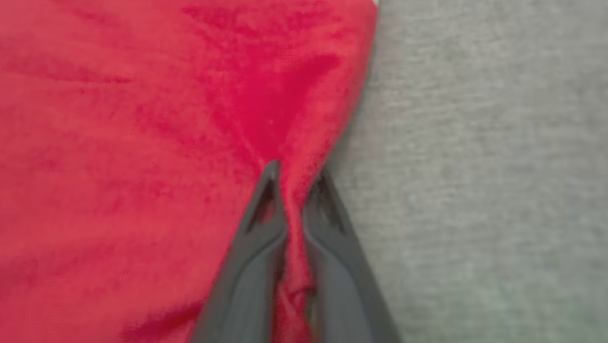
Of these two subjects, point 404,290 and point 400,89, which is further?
point 400,89

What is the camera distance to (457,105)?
0.329 feet

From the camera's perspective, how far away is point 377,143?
3.92 inches

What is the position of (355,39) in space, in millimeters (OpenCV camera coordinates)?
(13, -34, 101)

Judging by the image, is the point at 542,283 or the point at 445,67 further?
the point at 445,67

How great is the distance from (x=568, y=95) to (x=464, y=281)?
0.174 feet

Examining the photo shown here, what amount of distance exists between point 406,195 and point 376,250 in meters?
0.015

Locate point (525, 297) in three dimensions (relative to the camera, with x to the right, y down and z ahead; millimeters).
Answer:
(42, 24, 78)

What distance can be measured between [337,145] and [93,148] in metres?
0.064

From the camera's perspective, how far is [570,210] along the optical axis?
8.3cm

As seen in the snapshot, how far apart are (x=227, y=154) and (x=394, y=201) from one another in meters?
0.042

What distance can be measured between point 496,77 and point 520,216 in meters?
0.038

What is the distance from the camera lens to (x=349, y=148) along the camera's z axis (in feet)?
0.330

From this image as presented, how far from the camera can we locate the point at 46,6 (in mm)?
125

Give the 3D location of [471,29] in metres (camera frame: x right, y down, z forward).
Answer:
(0.047, -0.040, 0.111)

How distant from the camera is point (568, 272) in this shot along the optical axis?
78 mm

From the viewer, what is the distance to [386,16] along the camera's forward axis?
12.1 centimetres

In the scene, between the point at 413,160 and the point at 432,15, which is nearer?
the point at 413,160

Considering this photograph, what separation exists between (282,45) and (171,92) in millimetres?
33

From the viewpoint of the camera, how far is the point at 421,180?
9.3 centimetres

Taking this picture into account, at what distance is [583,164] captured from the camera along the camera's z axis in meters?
0.087
